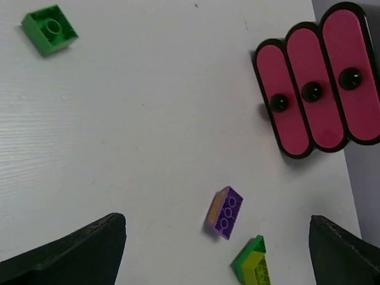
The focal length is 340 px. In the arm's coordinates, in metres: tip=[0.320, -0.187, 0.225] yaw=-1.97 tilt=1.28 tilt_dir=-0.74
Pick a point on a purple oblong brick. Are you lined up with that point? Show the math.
Purple oblong brick: pixel (226, 213)
Where the gripper would land if lowered straight down: (41, 241)
Offset right in the image ~ 0.209 m
Offset up in the image ~ 0.048 m
Image right, in the arm's axes = (cos(yaw), sin(yaw)) = (cos(-1.97), sin(-1.97)) = (-0.389, -0.921)
Image up, in the arm's axes = (-sin(yaw), cos(yaw)) = (0.921, -0.389)
Move = offset right * image right + offset up * image up = 0.209 * (-0.389, -0.921) + 0.048 * (0.921, -0.389) = (-0.037, -0.211) m
Target = tip + move = (0.320, -0.187) + (-0.037, -0.211) = (0.283, -0.398) m
Distance to move = sqrt((-0.037)**2 + (-0.211)**2) = 0.214 m
Lined up (within 0.02 m)? 0.214 >= 0.02, so no
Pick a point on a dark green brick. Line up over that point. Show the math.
Dark green brick: pixel (51, 30)
Where the gripper would land if lowered straight down: (41, 241)
Offset right in the image ~ -0.023 m, ignoring height (the point only appears right of the landing spot because of the viewpoint)
Offset up in the image ~ 0.188 m
Image right, in the arm's axes = (cos(yaw), sin(yaw)) = (cos(-1.97), sin(-1.97)) = (-0.389, -0.921)
Image up, in the arm's axes = (-sin(yaw), cos(yaw)) = (0.921, -0.389)
Move = offset right * image right + offset up * image up = -0.023 * (-0.389, -0.921) + 0.188 * (0.921, -0.389) = (0.182, -0.052) m
Target = tip + move = (0.320, -0.187) + (0.182, -0.052) = (0.502, -0.239) m
Distance to move = sqrt(0.182**2 + (-0.052)**2) = 0.189 m
Lined up to begin with (within 0.02 m)? 0.189 >= 0.02, so no
